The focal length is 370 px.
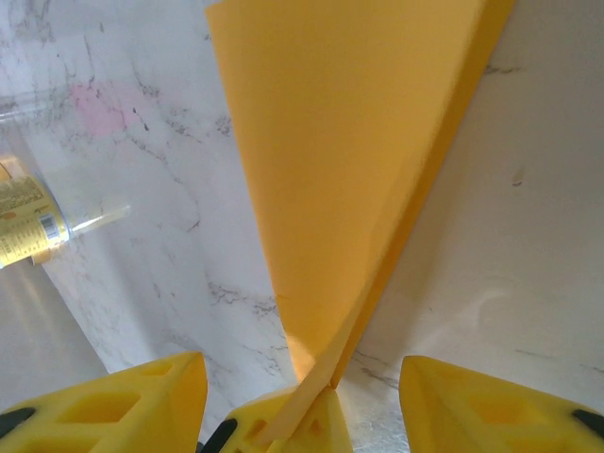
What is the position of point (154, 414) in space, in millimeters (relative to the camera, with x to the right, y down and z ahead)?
(-26, 32, 64)

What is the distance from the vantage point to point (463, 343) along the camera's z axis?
10.2 centimetres

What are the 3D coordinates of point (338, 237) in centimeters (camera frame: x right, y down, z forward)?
(1.1, 0.2, 11.5)

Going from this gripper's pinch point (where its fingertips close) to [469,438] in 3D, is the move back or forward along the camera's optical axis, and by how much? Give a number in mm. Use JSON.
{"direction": "back", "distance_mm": 36}

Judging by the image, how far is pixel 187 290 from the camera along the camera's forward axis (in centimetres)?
22.2

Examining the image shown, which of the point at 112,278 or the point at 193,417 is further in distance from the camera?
the point at 112,278

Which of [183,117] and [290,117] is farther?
[183,117]

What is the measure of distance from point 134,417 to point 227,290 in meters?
0.12

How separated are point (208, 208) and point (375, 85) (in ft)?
0.33

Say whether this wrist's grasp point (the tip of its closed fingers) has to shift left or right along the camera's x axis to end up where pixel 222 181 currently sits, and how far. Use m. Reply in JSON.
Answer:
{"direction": "left", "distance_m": 0.032}

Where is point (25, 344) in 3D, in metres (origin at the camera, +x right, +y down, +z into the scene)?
(-0.466, 0.195, 0.622)

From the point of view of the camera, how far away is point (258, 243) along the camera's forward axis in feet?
0.49

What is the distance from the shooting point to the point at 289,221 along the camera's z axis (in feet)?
0.42

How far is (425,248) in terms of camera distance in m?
0.10

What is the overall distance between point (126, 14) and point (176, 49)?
0.106ft

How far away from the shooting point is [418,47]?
76 millimetres

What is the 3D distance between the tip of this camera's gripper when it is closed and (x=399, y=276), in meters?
0.04

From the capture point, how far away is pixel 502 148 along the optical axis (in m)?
0.07

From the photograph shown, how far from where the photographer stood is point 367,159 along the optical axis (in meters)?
0.10

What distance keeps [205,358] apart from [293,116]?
0.655 feet

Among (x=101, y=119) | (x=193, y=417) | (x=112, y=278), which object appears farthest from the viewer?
(x=112, y=278)

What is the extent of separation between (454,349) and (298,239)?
0.193 feet

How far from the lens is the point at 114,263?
30.4 cm

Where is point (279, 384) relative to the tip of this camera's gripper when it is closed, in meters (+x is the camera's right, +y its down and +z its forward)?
(-0.012, 0.045, 0.100)

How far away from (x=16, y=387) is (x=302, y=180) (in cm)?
72.4

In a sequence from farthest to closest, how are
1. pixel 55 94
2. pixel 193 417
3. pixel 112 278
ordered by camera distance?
pixel 112 278
pixel 55 94
pixel 193 417
